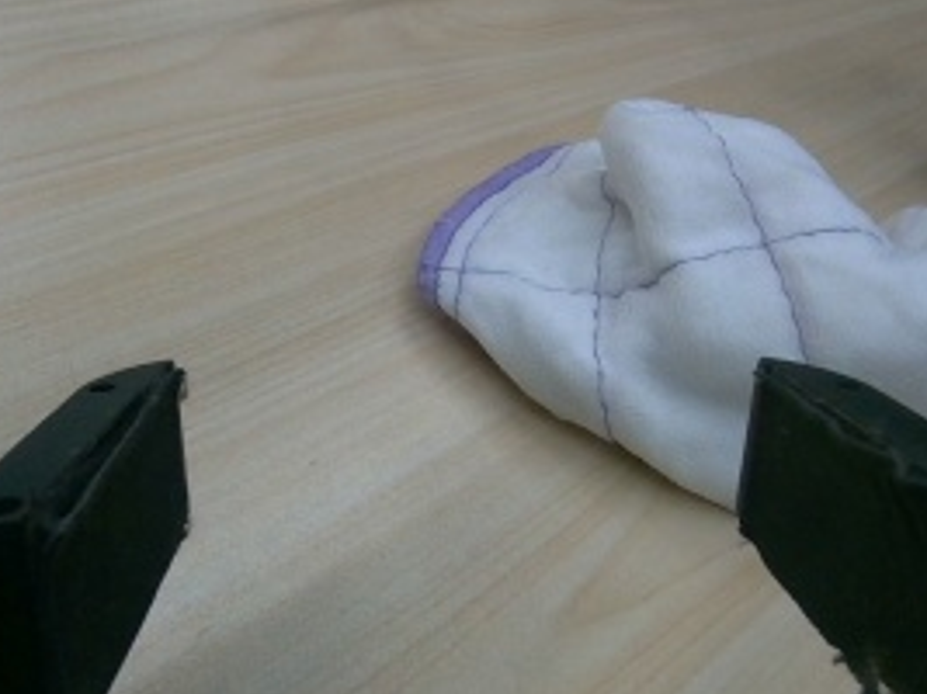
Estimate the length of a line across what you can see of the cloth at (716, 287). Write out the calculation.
Physical span ~ 8.3 cm
Edge pixels: (646, 457), (781, 134)
Apparent span = sqrt((781 - 646)**2 + (457 - 134)**2) = 350 px
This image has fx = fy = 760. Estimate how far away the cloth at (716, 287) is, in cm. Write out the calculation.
Depth = focal length * physical span / apparent span = 760 * 8.3 / 350 = 18.0 cm
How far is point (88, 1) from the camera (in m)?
0.235
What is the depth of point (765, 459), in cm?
8.9
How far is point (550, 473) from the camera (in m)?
0.170
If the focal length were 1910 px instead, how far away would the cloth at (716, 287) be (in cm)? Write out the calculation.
Depth = focal length * physical span / apparent span = 1910 * 8.3 / 350 = 45.3 cm
